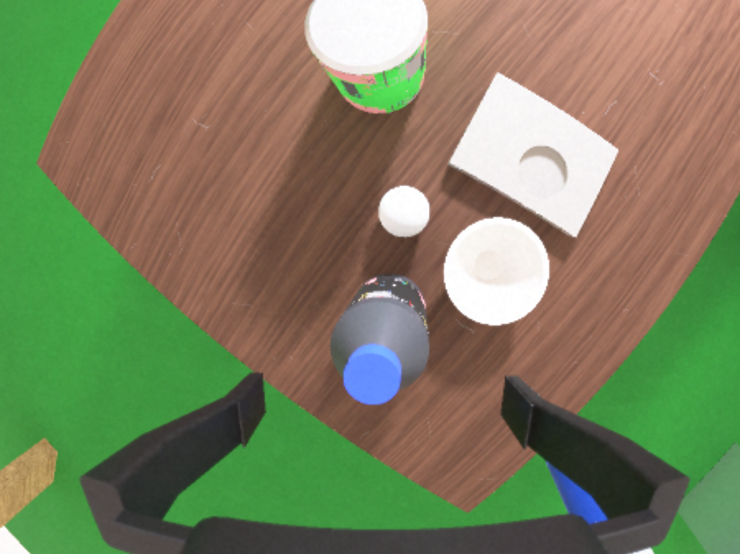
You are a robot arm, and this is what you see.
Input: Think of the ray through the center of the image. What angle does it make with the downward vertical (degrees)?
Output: 12 deg.
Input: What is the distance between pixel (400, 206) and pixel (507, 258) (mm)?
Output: 104 mm.
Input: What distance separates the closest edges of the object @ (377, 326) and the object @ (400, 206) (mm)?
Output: 34 mm.
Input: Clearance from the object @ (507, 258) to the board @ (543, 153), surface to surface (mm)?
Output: 26 mm.
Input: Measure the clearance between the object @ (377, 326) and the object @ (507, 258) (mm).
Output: 21 mm.
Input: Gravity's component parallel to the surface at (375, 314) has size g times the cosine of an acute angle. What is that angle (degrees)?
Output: 33 deg.
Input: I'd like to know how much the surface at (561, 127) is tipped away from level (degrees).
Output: 0 deg.
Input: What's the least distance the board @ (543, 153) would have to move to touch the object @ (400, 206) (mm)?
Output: 34 mm.
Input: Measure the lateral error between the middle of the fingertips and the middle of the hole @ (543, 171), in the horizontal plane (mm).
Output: 163 mm.
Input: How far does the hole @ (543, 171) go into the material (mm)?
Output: 6 mm.
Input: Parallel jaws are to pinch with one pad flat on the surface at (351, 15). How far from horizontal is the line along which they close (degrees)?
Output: 90 deg.
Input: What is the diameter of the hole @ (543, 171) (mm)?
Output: 44 mm.
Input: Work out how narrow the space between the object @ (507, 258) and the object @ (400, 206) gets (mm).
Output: 27 mm.
